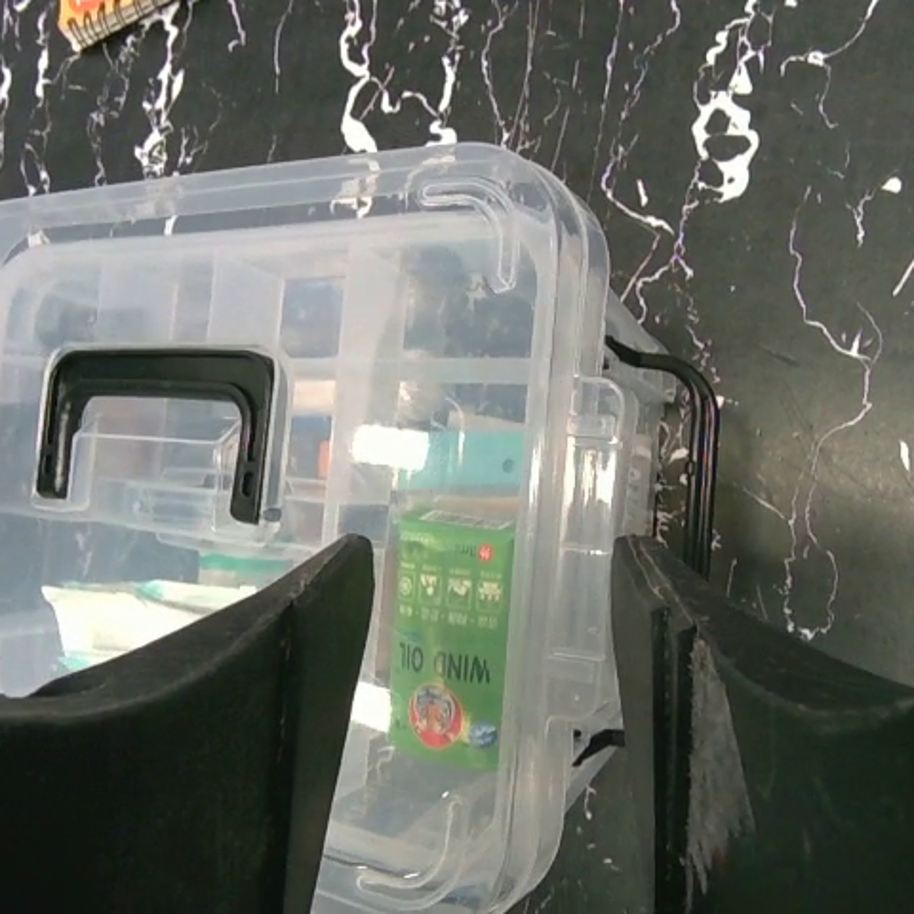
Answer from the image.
Prompt: Tapping the black handle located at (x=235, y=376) on its right edge sends it which way, toward the centre or away from the centre of the image?
Response: away from the centre

Prompt: Which half of the photo could you skip when looking for the black handle, left or right?
Response: right

